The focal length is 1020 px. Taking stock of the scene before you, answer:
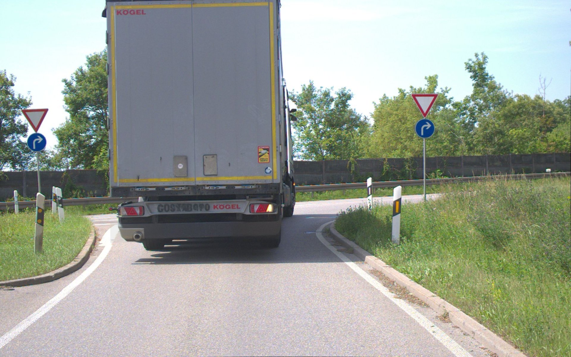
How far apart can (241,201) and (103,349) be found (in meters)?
9.98

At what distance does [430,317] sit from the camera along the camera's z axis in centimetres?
974

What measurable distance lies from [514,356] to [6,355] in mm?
3863

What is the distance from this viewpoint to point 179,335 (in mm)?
8775

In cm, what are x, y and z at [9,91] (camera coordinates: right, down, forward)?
(-1523, -459, 5674)

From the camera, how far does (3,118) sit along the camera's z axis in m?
55.8

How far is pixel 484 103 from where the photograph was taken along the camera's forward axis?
229 ft

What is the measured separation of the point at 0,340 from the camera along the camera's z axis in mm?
8568

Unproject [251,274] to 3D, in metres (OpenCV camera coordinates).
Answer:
(-0.44, 1.32, 13.66)

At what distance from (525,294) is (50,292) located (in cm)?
543

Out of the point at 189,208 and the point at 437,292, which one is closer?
the point at 437,292

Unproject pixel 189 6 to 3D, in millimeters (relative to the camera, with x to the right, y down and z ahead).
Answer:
(-1364, -2422, 14792)

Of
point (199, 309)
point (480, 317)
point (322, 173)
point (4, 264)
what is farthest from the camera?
point (322, 173)

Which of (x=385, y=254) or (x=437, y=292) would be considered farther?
(x=385, y=254)

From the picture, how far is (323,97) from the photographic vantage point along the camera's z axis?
203 feet

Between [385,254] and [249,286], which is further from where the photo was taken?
[385,254]

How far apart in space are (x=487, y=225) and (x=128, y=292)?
21.4ft

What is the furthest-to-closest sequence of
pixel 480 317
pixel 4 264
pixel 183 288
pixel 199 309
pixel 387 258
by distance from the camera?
pixel 387 258 → pixel 4 264 → pixel 183 288 → pixel 199 309 → pixel 480 317

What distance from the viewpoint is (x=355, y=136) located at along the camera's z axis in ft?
190

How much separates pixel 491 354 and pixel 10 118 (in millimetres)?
51721

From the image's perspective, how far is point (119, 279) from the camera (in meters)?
13.2

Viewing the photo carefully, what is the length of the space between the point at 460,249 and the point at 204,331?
7.25 meters

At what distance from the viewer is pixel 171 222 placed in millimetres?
15766
